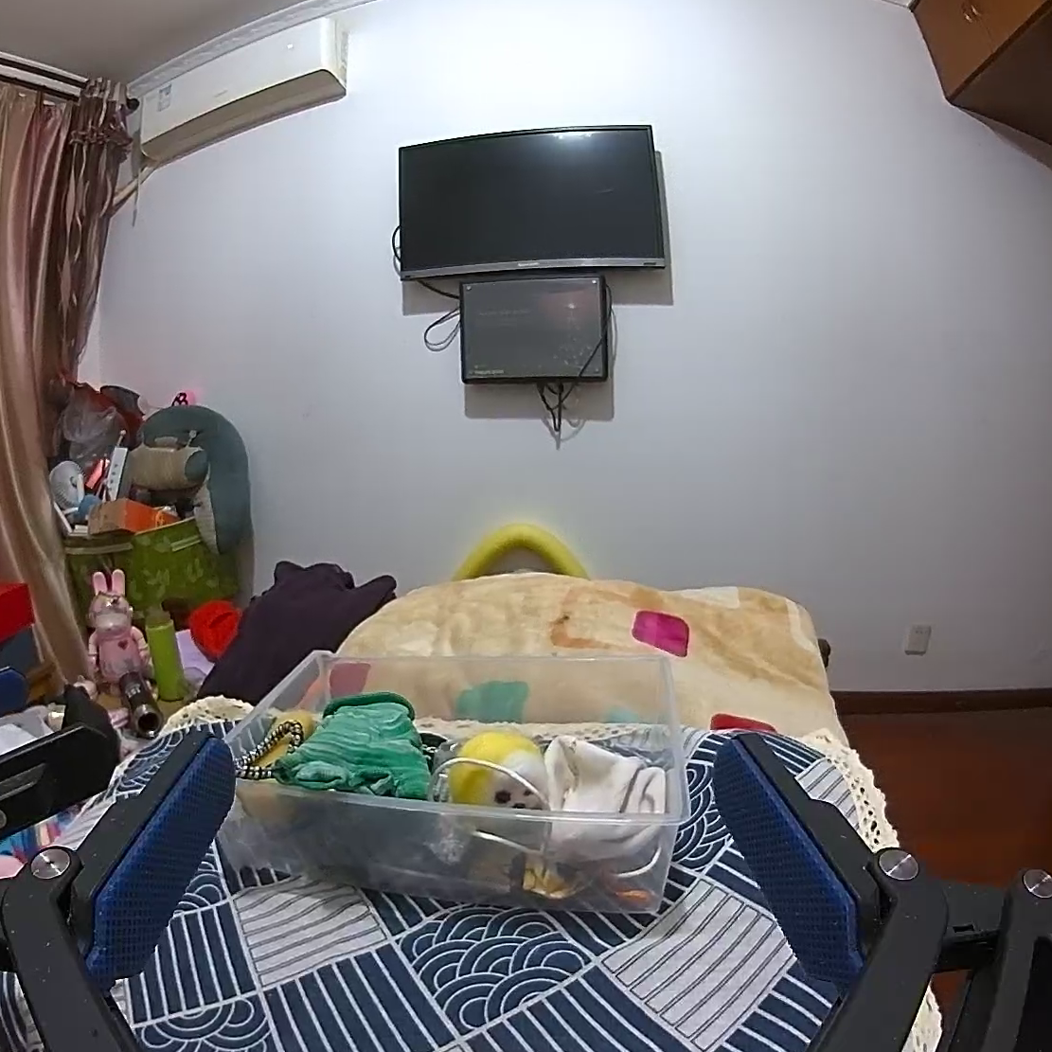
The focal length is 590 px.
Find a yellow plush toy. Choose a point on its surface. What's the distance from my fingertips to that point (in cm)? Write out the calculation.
Where the fingertips would meet: pixel (475, 743), depth ~ 12.9 cm
Yellow plush toy: pixel (473, 782), depth ~ 25.8 cm
Ahead = object depth - fingertip depth = 25.8 - 12.9 = 12.9 cm
Right of the fingertips ~ 0.0 cm
Down from the fingertips ~ 5.5 cm
Straight-line distance = sqrt(ahead**2 + right**2 + down**2) = sqrt(12.9**2 + 0.0**2 + 5.5**2) = 14.0 cm
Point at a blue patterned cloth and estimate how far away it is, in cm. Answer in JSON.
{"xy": [331, 1030], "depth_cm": 19.9}
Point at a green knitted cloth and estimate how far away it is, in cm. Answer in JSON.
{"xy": [363, 748], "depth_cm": 28.3}
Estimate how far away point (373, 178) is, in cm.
144.7
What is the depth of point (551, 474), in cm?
159.6
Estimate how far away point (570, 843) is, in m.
0.240
